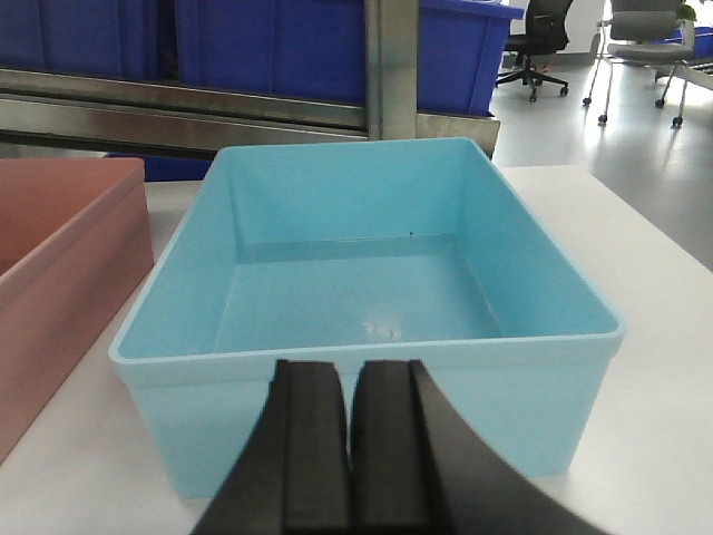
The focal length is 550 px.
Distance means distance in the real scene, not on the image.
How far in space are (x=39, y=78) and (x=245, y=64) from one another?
0.818ft

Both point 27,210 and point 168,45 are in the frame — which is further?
point 168,45

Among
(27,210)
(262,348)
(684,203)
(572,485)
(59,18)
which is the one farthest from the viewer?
(684,203)

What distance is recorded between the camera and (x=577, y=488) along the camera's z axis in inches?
12.28

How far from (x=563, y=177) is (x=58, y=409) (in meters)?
0.641

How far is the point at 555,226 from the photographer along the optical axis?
1.978 ft

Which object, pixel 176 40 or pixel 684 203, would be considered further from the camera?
pixel 684 203

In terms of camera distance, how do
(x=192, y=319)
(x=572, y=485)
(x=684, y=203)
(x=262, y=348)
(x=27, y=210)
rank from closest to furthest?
(x=572, y=485) → (x=192, y=319) → (x=262, y=348) → (x=27, y=210) → (x=684, y=203)

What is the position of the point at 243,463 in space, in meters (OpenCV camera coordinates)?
(-0.016, 0.031, 0.079)

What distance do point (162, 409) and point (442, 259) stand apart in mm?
320

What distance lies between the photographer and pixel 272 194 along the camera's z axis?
54.5cm

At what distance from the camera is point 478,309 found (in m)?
0.453

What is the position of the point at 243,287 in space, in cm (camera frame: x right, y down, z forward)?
(-10.2, 3.4, 49.9)

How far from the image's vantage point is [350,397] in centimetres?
27.0

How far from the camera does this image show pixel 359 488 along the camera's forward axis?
0.077 meters

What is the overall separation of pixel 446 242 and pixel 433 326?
13.9 cm

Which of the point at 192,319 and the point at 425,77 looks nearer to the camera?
the point at 192,319

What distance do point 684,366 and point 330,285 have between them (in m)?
0.282

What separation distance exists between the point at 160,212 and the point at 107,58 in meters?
0.208

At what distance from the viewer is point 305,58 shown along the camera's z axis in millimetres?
710

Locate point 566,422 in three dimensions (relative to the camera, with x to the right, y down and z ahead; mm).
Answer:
(112, 92, 296)

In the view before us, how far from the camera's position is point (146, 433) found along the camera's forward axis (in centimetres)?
35.5

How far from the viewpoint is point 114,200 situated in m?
0.438
